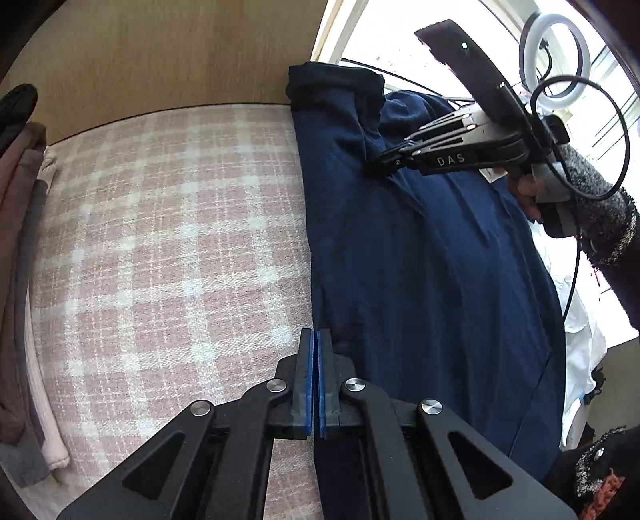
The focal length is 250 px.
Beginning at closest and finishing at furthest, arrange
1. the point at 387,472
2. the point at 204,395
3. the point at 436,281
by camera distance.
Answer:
the point at 387,472 < the point at 204,395 < the point at 436,281

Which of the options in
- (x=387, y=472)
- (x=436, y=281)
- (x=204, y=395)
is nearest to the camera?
(x=387, y=472)

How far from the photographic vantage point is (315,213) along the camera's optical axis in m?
0.184

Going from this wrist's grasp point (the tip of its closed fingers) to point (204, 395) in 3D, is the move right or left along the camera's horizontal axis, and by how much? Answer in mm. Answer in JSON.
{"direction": "left", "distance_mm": 71}

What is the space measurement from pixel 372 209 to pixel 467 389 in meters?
0.180

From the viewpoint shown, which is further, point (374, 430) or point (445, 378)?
point (445, 378)

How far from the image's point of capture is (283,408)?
0.236ft

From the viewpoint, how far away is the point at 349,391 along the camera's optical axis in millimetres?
75

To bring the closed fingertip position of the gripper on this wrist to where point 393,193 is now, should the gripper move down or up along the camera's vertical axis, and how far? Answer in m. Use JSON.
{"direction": "up", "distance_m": 0.107}

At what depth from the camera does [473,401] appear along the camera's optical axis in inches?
6.54

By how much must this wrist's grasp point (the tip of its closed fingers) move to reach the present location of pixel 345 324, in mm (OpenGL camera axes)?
(18, 0, -26)

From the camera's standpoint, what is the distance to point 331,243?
177mm

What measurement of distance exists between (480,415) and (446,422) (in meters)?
0.173

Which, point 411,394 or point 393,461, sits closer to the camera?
point 393,461

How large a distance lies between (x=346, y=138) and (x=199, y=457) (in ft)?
0.791

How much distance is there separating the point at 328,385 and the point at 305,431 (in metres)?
0.021

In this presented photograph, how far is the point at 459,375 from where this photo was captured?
0.173 meters

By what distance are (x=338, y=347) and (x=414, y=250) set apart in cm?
10.6

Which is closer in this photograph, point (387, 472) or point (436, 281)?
point (387, 472)

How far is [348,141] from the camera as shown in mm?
203

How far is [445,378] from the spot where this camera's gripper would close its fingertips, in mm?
123

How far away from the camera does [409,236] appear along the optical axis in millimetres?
202

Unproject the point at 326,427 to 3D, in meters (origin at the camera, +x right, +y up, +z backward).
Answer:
(0.003, -0.048, -0.065)

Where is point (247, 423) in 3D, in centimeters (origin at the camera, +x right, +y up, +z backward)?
(-2.1, -4.5, -6.0)

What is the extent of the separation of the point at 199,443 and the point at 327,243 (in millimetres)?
147

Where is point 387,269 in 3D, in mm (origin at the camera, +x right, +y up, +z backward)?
(53, 1, -184)

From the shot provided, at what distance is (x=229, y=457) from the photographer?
4.7 cm
